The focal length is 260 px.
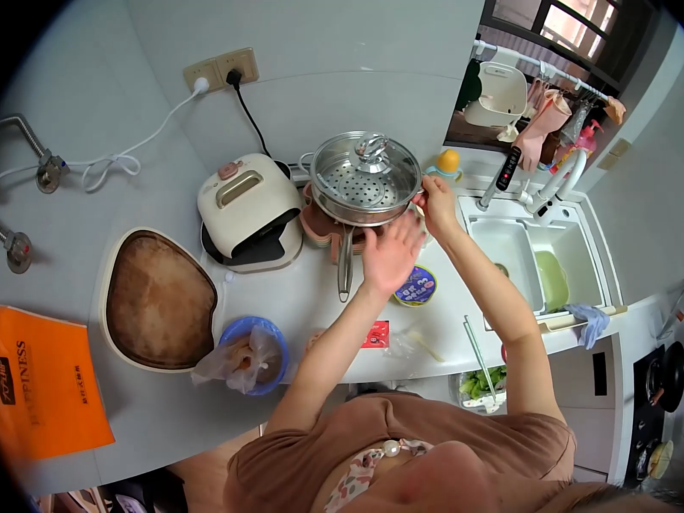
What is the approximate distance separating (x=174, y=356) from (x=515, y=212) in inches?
42.20

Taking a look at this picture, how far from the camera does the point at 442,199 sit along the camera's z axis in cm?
39.3

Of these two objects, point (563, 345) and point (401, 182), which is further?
point (563, 345)

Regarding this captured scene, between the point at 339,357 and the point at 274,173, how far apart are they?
0.436m

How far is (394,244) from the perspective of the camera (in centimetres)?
44.0

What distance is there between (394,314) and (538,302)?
0.501 m

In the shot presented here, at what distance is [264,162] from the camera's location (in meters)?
0.609

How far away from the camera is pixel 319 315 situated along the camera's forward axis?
66.8cm

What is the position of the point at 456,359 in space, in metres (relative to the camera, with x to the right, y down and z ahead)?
(0.286, 0.257, 0.580)

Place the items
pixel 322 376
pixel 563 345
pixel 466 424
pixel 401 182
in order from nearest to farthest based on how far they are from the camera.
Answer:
pixel 466 424 < pixel 322 376 < pixel 401 182 < pixel 563 345

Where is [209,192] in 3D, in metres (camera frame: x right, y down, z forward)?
(-0.325, -0.160, 0.573)

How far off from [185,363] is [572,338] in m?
1.079

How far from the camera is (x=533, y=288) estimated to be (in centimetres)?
70.2

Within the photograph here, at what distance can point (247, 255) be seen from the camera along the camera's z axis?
1.924 feet

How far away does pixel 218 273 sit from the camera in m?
0.700

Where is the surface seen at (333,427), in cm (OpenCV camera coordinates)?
(-1.5, 21.5, 28.3)

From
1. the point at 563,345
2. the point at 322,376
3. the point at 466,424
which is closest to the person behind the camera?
the point at 466,424

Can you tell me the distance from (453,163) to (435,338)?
0.467 m

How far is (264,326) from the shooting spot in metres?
0.574

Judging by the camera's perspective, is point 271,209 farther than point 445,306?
No

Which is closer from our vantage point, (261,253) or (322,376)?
(322,376)

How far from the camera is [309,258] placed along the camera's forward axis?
0.720 meters

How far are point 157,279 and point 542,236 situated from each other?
5.028 ft
